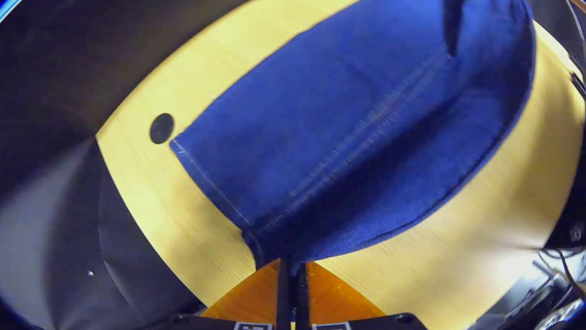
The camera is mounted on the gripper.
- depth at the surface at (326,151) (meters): 0.30
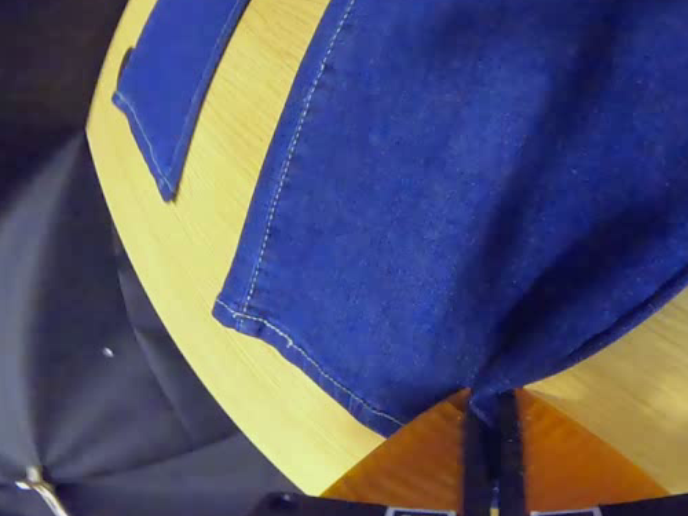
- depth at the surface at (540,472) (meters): 0.08
